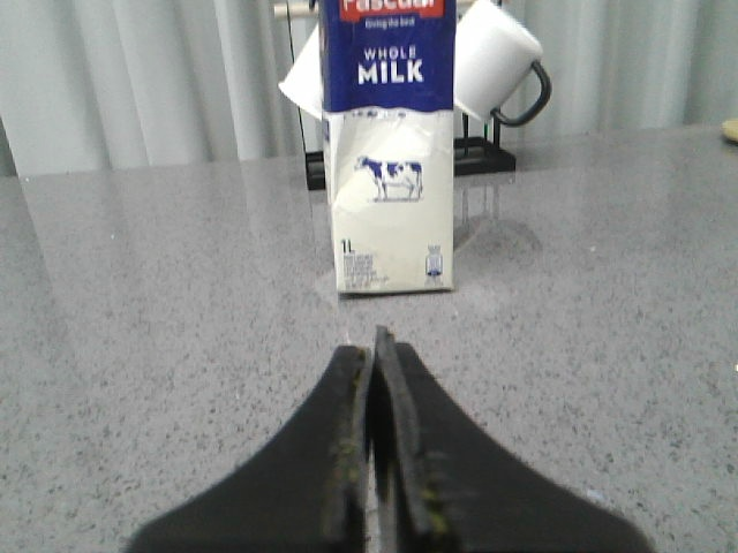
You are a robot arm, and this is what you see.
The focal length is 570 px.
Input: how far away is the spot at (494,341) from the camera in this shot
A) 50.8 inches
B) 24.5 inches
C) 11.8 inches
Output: C) 11.8 inches
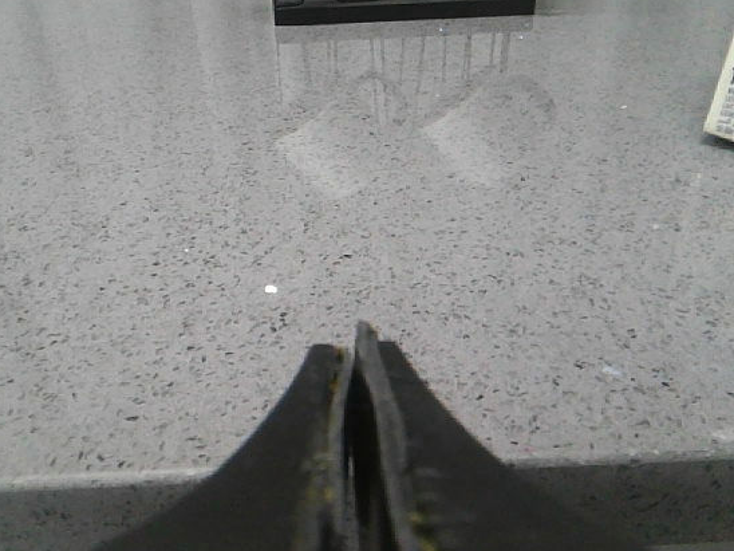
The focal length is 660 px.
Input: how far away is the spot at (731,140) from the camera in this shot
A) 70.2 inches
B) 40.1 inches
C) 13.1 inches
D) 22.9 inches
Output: C) 13.1 inches
